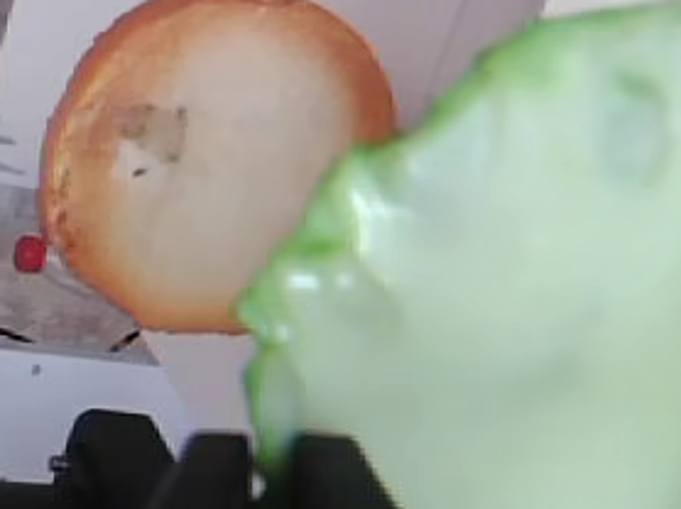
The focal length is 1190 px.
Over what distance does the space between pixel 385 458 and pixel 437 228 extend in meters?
0.027

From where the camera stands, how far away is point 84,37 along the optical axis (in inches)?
22.65

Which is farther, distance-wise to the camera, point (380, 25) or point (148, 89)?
point (380, 25)

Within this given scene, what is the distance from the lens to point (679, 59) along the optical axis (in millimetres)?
146

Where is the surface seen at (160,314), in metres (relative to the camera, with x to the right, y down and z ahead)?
(-0.047, 0.016, 0.311)

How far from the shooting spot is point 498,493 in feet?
0.481

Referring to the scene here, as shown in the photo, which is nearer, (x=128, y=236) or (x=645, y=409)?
(x=645, y=409)

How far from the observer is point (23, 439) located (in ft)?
3.156

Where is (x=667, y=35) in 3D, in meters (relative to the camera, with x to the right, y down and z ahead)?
(0.039, -0.026, 0.146)

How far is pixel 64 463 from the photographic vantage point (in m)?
0.472

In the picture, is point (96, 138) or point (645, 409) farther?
point (96, 138)

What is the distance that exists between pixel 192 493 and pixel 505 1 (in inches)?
9.05

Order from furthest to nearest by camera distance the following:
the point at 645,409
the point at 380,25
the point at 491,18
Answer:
the point at 380,25
the point at 491,18
the point at 645,409

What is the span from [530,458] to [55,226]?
175 millimetres

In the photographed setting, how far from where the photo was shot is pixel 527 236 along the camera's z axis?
0.460 ft

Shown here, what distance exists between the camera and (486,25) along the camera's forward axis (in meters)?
0.314

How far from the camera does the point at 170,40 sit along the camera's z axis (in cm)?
28.7

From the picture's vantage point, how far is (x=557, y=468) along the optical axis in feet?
0.491

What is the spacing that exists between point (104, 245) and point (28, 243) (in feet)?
2.531

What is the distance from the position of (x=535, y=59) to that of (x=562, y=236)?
2.1 cm

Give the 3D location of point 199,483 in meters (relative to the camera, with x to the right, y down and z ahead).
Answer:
(-0.012, 0.020, 0.104)

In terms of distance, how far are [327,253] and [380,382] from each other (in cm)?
1.7

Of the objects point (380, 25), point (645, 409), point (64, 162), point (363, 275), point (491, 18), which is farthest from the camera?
point (380, 25)
